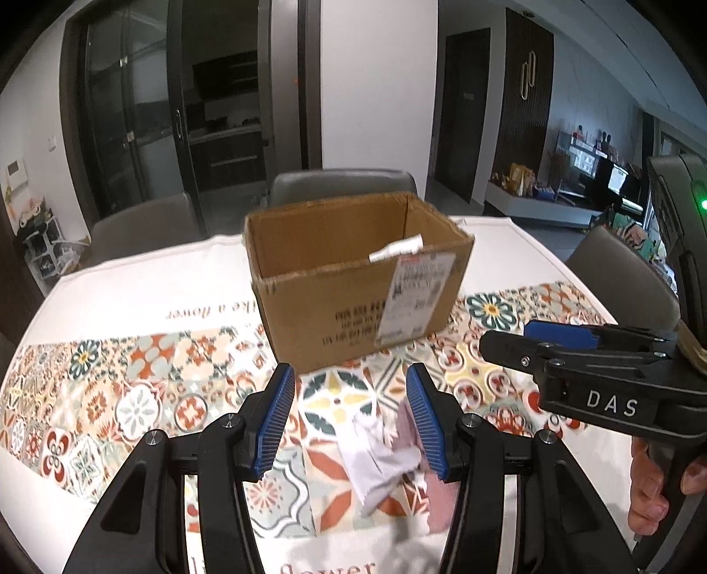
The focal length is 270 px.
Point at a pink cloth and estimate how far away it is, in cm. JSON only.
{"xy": [435, 499], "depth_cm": 20.2}
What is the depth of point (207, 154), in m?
2.577
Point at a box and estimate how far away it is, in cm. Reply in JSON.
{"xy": [354, 287], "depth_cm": 24.9}
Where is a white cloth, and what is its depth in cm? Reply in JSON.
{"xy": [376, 459], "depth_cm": 23.5}
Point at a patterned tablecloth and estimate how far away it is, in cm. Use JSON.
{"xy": [133, 398], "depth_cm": 26.7}
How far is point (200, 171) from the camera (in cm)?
267.6
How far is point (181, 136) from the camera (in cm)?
102.9
